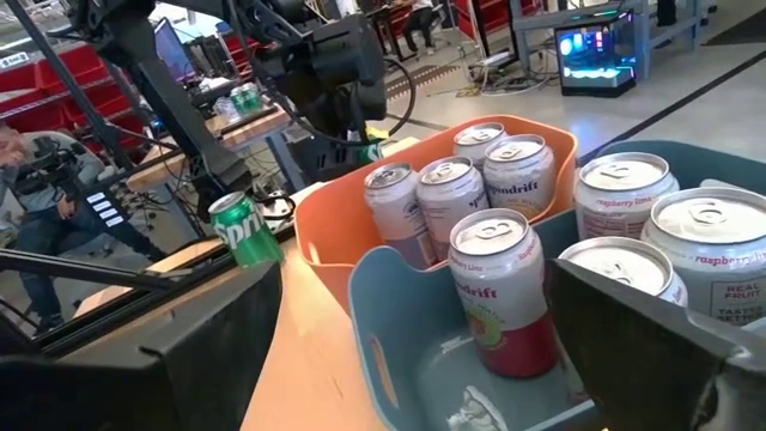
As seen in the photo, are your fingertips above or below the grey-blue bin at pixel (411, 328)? Above.
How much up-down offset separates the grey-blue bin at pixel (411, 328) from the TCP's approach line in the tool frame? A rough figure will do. 0.15m down.
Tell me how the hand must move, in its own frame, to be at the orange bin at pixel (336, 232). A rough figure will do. 0.06m left, 0.13m down, 0.33m forward.
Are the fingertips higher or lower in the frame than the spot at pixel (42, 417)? Higher.
